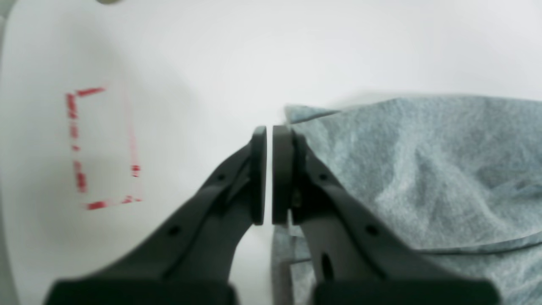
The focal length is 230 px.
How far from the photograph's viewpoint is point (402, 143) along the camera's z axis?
0.804ft

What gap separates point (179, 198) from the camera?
0.905 feet

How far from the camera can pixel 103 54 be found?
1.049 feet

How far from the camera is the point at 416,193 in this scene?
23.8cm

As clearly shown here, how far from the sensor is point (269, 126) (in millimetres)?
271

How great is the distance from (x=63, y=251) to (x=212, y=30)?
34.3 centimetres

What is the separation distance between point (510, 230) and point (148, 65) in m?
0.449

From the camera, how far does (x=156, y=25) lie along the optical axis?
312 mm

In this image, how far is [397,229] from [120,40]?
424 millimetres

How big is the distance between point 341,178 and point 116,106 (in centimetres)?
30.2

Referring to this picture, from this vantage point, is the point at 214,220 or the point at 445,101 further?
the point at 445,101

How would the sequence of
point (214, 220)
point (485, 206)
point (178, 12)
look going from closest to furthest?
point (214, 220) < point (485, 206) < point (178, 12)

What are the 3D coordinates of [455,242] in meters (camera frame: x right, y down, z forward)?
(0.182, 0.089, 0.230)

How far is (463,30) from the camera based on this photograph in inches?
9.90

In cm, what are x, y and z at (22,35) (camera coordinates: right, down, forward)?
(-39.5, -18.7, 34.9)

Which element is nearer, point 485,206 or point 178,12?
point 485,206

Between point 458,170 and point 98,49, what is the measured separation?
1.575ft

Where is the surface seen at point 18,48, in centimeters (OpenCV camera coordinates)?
(-39.9, -16.6, 34.7)

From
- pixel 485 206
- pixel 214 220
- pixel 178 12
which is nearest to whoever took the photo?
pixel 214 220

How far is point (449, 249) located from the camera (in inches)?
9.11

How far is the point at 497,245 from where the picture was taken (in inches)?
8.77

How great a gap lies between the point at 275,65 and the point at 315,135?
0.325 ft
